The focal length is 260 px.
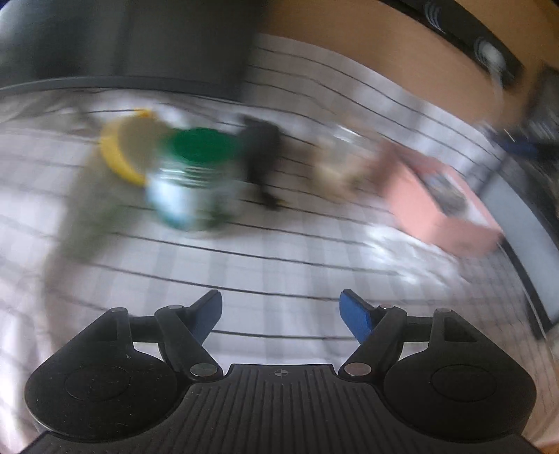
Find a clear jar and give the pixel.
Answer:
(342, 164)

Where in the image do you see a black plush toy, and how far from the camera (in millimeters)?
[262, 157], 284 millimeters

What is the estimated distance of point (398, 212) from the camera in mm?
353

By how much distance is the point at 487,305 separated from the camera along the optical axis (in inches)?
11.37

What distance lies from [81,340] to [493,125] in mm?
655

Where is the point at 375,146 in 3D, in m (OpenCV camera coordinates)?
(0.114, -0.101, 0.292)

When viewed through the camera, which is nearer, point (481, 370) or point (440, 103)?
point (481, 370)

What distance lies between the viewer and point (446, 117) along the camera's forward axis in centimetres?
41.0

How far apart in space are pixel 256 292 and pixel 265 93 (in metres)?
0.297

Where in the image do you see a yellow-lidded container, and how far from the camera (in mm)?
(122, 154), 228 mm

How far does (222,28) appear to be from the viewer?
220 millimetres

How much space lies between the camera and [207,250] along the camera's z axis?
235 mm

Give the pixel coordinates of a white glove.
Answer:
[395,241]

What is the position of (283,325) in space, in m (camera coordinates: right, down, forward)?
(0.002, 0.078, 0.204)

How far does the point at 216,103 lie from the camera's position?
1.184 feet

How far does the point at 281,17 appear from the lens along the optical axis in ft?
1.008

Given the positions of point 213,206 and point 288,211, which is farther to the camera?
point 288,211

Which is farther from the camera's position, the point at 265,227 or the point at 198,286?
the point at 265,227

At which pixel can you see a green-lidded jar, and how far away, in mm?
(196, 178), 192 mm

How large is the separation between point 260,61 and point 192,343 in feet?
1.336

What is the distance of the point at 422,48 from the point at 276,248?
43.3 centimetres

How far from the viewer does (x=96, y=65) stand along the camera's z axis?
0.224 meters

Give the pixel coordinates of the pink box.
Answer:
[430, 210]
